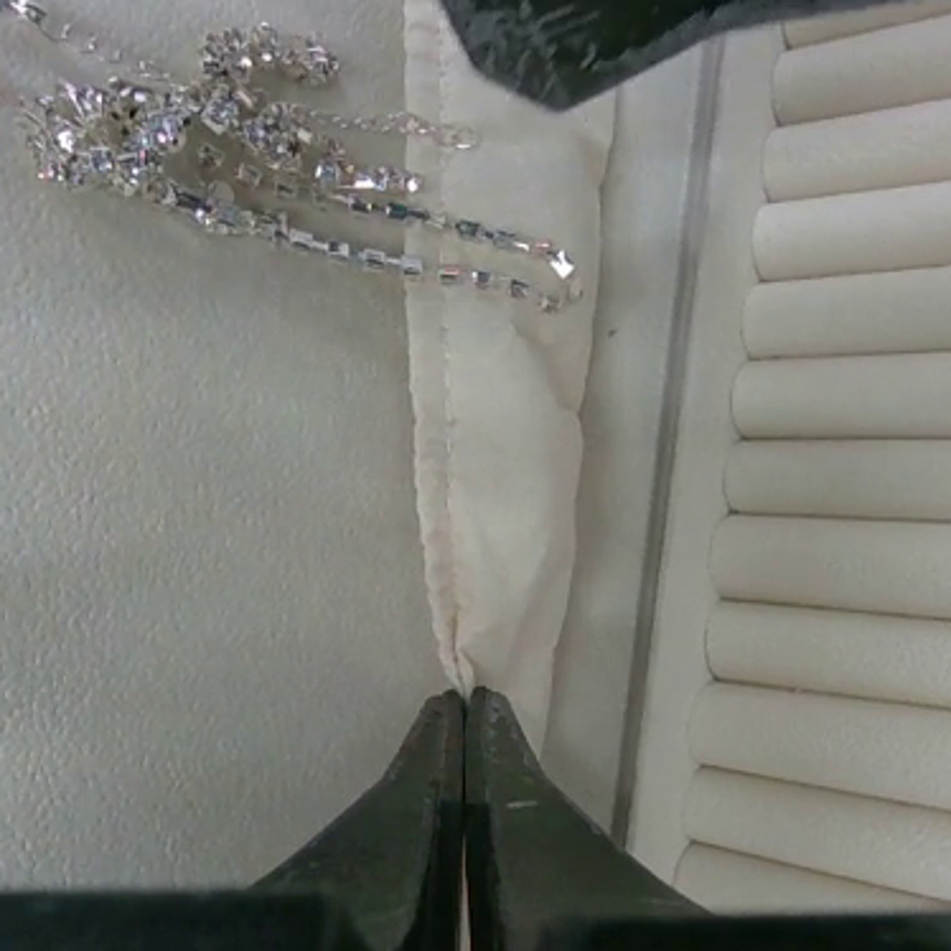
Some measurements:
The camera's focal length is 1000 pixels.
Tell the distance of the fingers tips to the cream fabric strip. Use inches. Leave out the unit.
2.0
